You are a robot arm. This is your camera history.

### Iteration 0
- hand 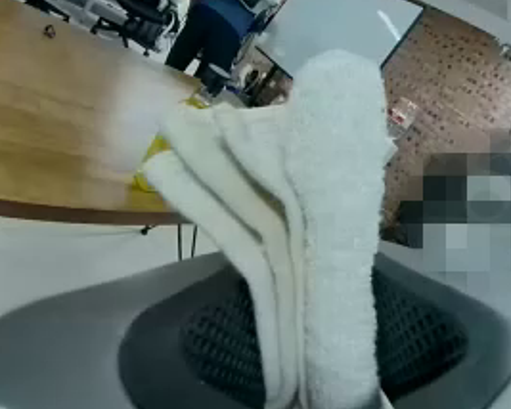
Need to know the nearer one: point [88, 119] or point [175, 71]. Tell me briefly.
Point [88, 119] is the nearer one.
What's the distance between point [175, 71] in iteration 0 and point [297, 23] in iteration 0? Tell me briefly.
Looks like 4.9 feet.

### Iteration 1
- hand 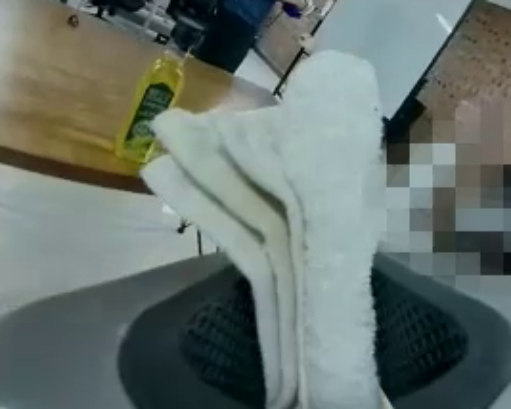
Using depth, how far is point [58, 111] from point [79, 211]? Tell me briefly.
Roughly 3.1 feet.
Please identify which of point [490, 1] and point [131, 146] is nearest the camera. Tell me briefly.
Point [131, 146].
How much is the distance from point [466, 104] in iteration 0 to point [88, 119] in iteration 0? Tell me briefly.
They're about 10.2 feet apart.
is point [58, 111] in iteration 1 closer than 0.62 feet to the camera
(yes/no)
No
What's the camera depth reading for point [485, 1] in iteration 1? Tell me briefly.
Roughly 6.4 feet from the viewpoint.
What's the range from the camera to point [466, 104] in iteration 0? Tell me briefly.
Roughly 7.5 feet from the viewpoint.
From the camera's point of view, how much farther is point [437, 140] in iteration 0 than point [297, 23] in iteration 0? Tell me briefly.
By about 2.1 feet.
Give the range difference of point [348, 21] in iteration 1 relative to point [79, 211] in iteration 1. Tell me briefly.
1.7 feet.
